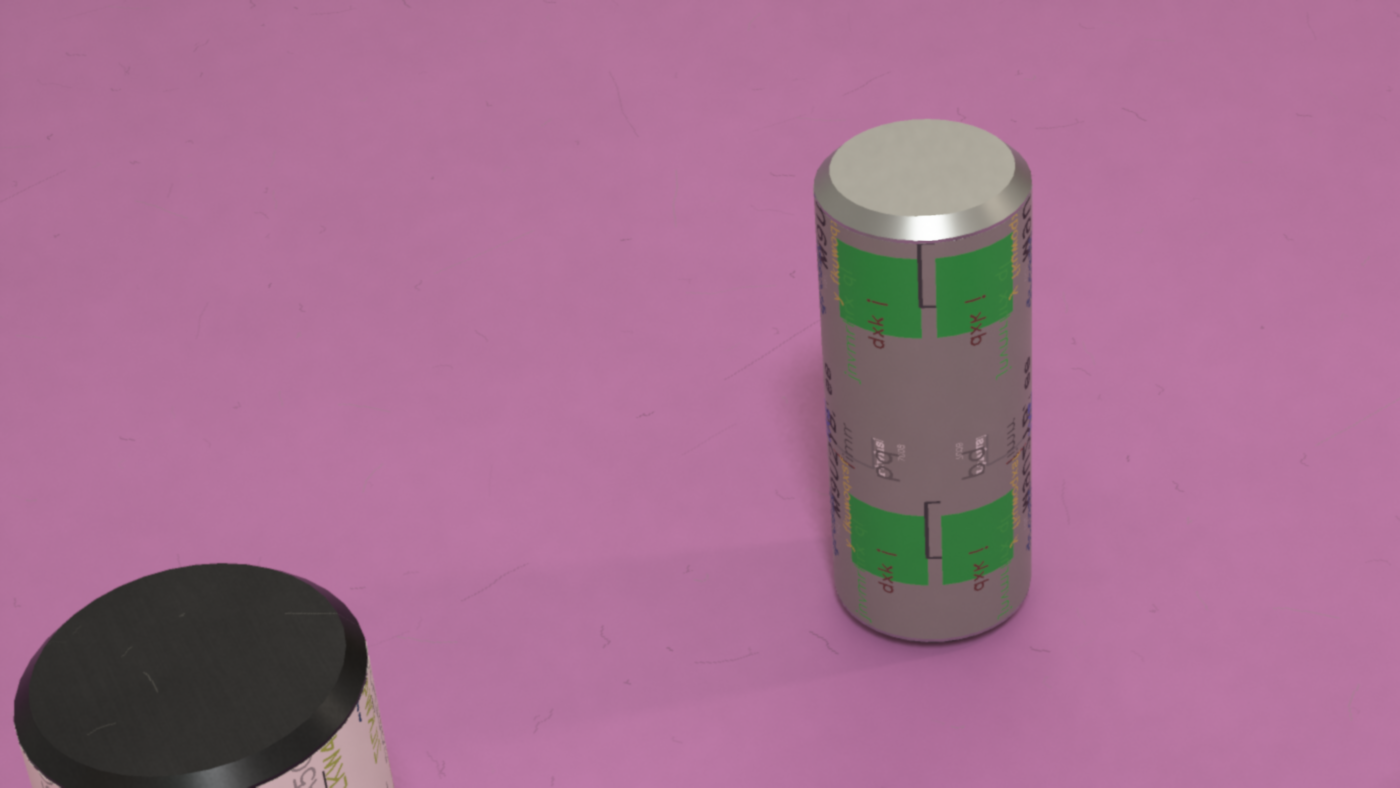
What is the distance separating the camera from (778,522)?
0.76 m

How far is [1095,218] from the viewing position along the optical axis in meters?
0.88

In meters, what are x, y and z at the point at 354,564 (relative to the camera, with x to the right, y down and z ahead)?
(-0.097, 0.048, 0.760)

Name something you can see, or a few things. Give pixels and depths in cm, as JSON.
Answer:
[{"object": "can", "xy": [927, 376], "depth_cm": 66.0}]

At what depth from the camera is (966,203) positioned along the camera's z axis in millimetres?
640

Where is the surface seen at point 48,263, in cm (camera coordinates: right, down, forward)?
(-21.7, -4.3, 89.9)

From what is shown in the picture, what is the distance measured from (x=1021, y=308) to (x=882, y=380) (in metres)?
0.04

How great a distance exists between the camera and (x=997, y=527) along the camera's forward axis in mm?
694

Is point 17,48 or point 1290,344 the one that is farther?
point 17,48

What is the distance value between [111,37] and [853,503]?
0.45 meters

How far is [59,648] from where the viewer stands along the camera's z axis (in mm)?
570

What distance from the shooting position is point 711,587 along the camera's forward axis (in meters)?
0.74

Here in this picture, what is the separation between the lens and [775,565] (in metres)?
0.75

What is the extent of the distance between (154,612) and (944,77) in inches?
18.05

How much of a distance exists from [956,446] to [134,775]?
0.23m

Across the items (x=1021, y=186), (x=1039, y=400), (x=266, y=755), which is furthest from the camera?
(x=1039, y=400)

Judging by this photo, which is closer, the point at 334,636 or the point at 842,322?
the point at 334,636

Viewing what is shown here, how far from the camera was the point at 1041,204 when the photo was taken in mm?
885
